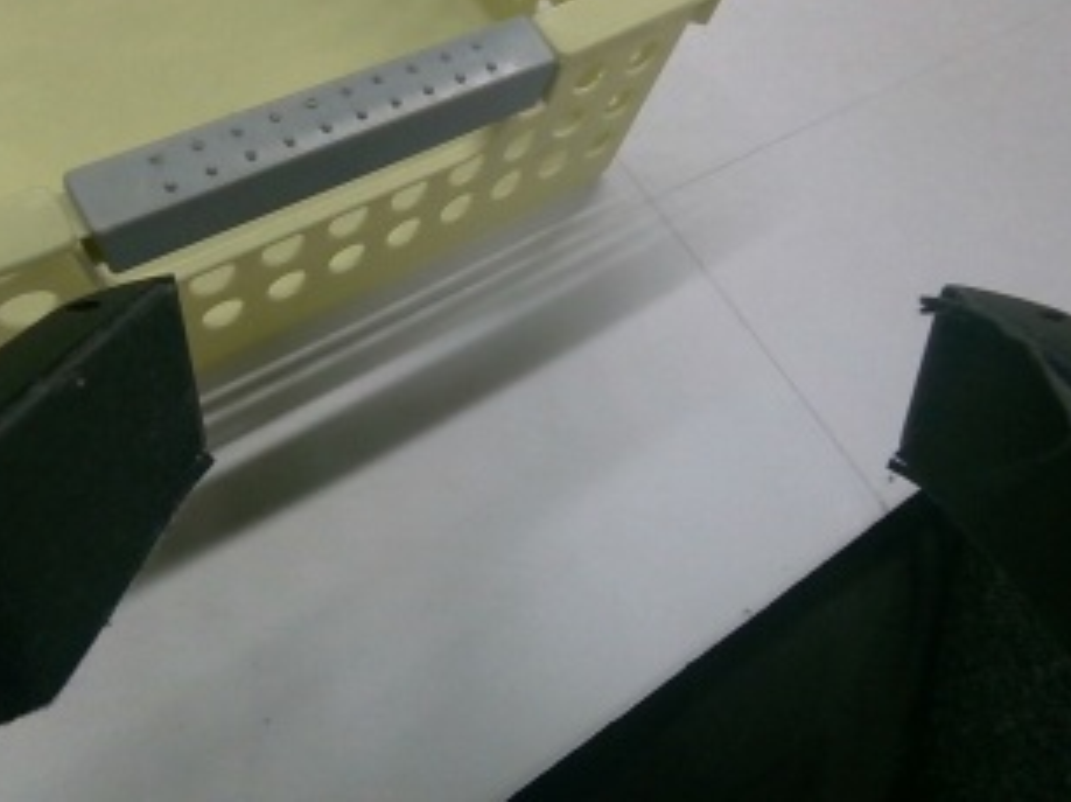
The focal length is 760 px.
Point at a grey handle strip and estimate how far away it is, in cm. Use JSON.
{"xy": [215, 176], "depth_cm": 10.5}
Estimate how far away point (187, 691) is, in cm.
15.1
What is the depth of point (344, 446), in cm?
17.6
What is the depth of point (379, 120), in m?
0.113
